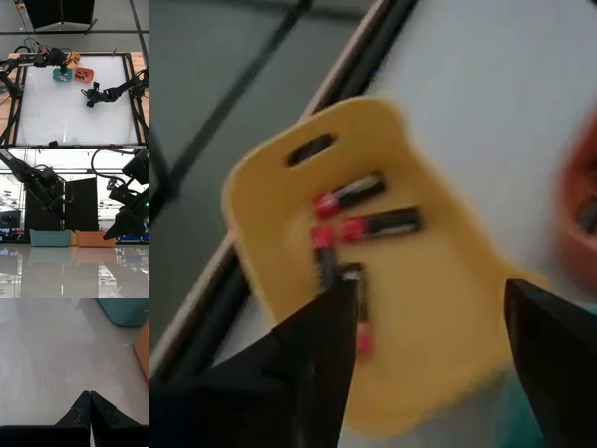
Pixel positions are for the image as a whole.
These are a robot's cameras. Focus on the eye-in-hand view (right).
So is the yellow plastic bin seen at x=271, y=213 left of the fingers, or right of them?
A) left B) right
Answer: A)
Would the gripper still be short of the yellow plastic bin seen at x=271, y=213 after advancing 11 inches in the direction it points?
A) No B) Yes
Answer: A)
